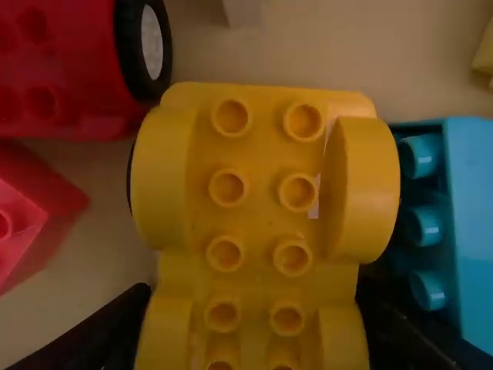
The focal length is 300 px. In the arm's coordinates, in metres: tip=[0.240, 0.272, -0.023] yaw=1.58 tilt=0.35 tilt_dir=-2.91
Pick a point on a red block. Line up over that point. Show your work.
Red block: at (35, 212)
Going straight down, the gripper lands at: (254, 297)
Error right in the picture ≈ -0.058 m
Error up in the picture ≈ 0.030 m
Picture right, in the arm's axes = (cos(yaw), sin(yaw)) = (cos(1.58), sin(1.58)) = (-0.009, 1.000)
Picture up, in the arm's axes = (-sin(yaw), cos(yaw)) = (-1.000, -0.009)
Move = error right · picture right + error up · picture up = -0.058 · (-0.009, 1.000) + 0.030 · (-1.000, -0.009) = (-0.029, -0.058) m
Goal = tip + move = (0.240, 0.272) + (-0.029, -0.058) = (0.211, 0.214) m
Distance to move = √((-0.029)² + (-0.058)²) = 0.065 m
Lined up before moving (within 0.02 m)? 0.065 ≥ 0.02, so no
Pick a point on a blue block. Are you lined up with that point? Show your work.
Blue block: at (474, 232)
Going straight down, the gripper lands at: (254, 297)
Error right in the picture ≈ 0.050 m
Error up in the picture ≈ 0.028 m
Picture right, in the arm's axes = (cos(yaw), sin(yaw)) = (cos(1.58), sin(1.58)) = (-0.009, 1.000)
Picture up, in the arm's axes = (-sin(yaw), cos(yaw)) = (-1.000, -0.009)
Move = error right · picture right + error up · picture up = 0.050 · (-0.009, 1.000) + 0.028 · (-1.000, -0.009) = (-0.028, 0.050) m
Goal = tip + move = (0.240, 0.272) + (-0.028, 0.050) = (0.212, 0.322) m
Distance to move = √((-0.028)² + 0.050²) = 0.057 m
Lined up (within 0.02 m)? 0.057 ≥ 0.02, so no
